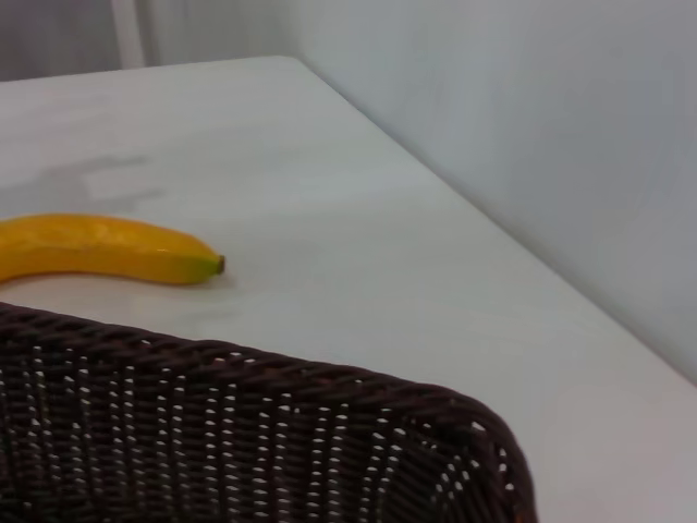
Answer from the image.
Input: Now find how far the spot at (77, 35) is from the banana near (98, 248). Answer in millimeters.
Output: 1098 mm
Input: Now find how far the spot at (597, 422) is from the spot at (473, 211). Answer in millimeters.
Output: 219 mm
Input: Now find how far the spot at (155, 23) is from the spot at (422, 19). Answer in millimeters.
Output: 953 mm
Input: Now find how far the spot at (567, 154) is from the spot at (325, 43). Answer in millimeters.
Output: 394 mm
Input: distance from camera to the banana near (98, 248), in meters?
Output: 0.454 m
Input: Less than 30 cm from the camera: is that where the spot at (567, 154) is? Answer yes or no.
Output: no
